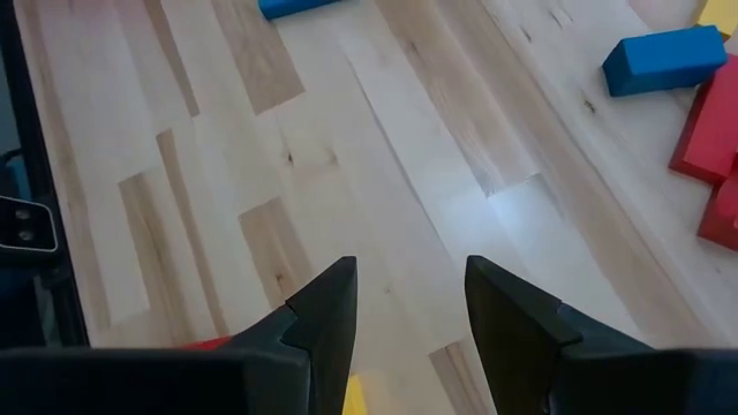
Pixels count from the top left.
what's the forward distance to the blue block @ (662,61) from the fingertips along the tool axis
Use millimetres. Roughly 173 millimetres ahead of the tips.
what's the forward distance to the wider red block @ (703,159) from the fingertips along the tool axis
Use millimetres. Roughly 145 millimetres ahead of the tips.
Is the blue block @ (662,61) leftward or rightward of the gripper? I'm going with right.
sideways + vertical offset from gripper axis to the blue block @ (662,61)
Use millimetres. You'd move 183 millimetres right and 62 millimetres up.
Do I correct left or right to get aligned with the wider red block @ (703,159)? It's right for the wider red block @ (703,159).
